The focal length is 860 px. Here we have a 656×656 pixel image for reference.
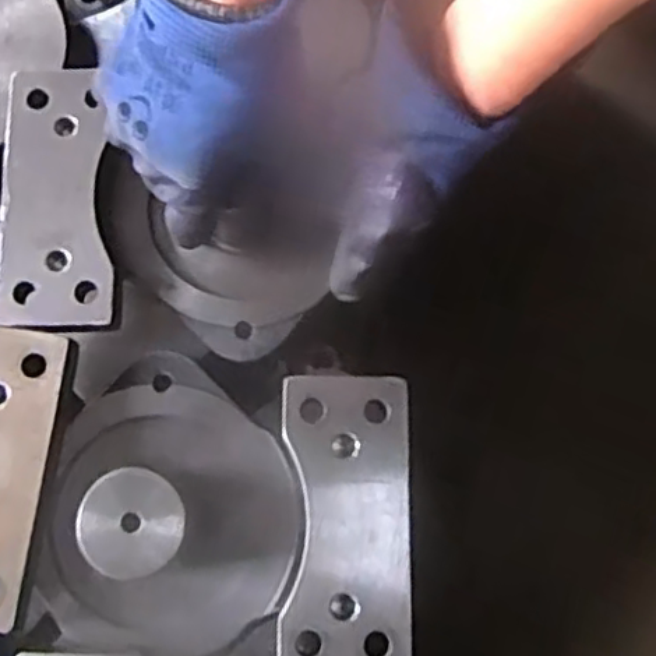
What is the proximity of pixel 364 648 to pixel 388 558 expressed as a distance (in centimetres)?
4.3

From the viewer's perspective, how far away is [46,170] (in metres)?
0.45

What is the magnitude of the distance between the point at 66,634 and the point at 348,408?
184 mm

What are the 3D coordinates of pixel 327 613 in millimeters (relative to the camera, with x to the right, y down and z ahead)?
(0, 135, 412)

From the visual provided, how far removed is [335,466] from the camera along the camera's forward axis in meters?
0.42

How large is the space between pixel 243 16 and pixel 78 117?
0.15 metres

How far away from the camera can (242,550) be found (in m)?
0.45

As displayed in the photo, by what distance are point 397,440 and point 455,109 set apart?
0.16 m

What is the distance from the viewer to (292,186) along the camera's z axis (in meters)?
0.47

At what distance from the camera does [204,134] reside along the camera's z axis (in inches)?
14.56

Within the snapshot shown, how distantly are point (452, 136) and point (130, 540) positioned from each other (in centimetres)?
23.0

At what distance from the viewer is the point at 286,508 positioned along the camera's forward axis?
0.46 meters

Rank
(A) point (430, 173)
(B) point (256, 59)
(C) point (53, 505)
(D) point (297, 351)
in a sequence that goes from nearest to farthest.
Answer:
1. (B) point (256, 59)
2. (A) point (430, 173)
3. (C) point (53, 505)
4. (D) point (297, 351)

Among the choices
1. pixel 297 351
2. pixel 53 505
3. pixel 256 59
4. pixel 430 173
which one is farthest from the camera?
pixel 297 351

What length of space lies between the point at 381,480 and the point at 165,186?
17.6cm

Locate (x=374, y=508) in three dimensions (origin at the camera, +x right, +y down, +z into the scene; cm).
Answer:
(2.3, 8.8, 42.0)

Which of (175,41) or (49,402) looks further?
(49,402)

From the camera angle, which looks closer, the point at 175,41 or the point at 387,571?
the point at 175,41

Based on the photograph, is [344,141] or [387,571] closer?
[387,571]

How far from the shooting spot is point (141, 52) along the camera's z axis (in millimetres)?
374

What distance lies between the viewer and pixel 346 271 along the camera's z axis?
44.1cm

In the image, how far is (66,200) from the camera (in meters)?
0.45

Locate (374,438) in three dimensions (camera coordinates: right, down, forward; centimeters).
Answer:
(2.3, 5.5, 42.8)
